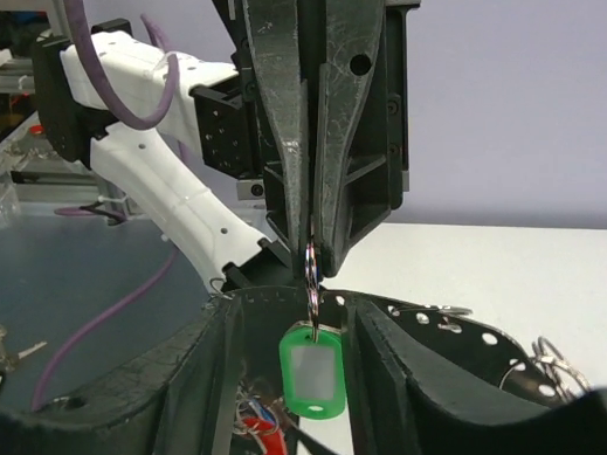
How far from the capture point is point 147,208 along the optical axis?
49.9 centimetres

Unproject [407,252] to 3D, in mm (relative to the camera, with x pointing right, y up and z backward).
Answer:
(145, -35, -710)

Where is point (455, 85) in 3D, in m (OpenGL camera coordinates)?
(0.193, 0.179, -0.651)

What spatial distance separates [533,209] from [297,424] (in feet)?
1.610

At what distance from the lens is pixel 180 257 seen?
698mm

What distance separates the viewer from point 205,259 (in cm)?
47.2

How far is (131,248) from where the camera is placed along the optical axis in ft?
2.345

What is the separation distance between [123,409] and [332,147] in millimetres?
121

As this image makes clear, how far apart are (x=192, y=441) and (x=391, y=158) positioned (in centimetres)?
16.1

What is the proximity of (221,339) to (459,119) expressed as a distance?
0.630 metres

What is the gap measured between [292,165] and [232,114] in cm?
17.5

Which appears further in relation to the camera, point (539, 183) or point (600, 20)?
point (539, 183)

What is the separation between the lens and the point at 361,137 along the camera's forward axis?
21.1 cm

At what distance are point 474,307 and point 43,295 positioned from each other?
0.543 metres

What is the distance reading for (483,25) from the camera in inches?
23.81

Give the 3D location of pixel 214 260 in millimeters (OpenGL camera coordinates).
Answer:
(-81, -30, -464)

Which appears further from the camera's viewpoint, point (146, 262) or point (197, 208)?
point (146, 262)

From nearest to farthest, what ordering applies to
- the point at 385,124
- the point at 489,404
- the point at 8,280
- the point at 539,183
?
the point at 489,404 < the point at 385,124 < the point at 8,280 < the point at 539,183

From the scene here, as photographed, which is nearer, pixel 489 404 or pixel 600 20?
pixel 489 404

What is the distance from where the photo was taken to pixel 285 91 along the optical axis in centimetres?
18.6

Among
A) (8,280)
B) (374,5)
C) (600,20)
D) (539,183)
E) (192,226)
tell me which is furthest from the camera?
(539,183)

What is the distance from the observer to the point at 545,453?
0.120 ft

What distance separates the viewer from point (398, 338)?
0.107m
